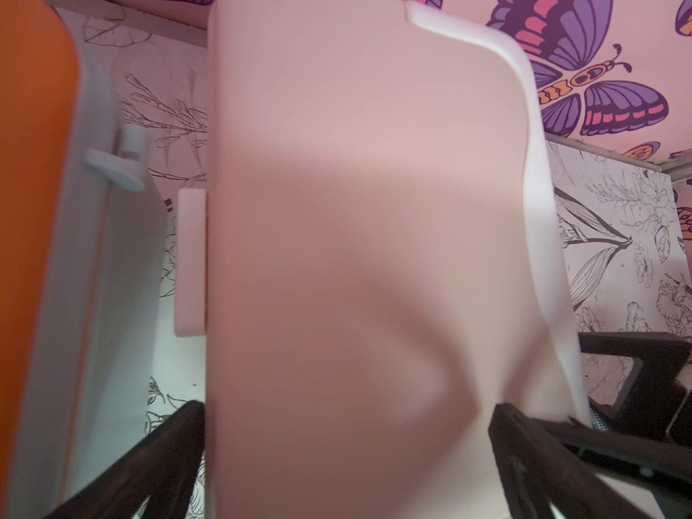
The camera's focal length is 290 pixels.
[INFO] the blue-grey kit at (x=8, y=225) camera distance: 0.069 m
[INFO] the surface at (x=162, y=333)/the surface at (x=150, y=487) farther from lens: the surface at (x=162, y=333)
[INFO] straight-line distance the surface at (x=469, y=149) to the surface at (x=450, y=18): 0.051 m
[INFO] 3D dist the surface at (x=680, y=182) to the blue-grey kit at (x=8, y=225): 0.859 m
[INFO] camera depth of the surface at (x=450, y=18): 0.114 m
